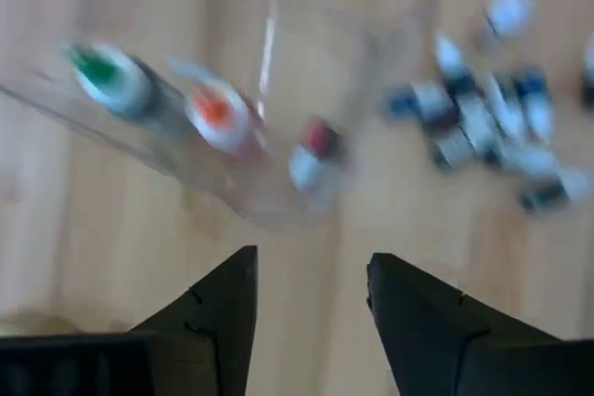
Along the direction of approach, how far does the green cap lie ahead of the tips?
Options: 12.8 centimetres | 5.2 centimetres | 20.1 centimetres | 8.2 centimetres
Answer: 8.2 centimetres
L/R offset to the green cap from the tips?
Options: right 10.0 centimetres | left 10.0 centimetres
Answer: left 10.0 centimetres
The green cap relative to the end effector axis, up/down, as seen from the wrist camera?
Options: down 5.9 centimetres | up 5.9 centimetres
Answer: up 5.9 centimetres
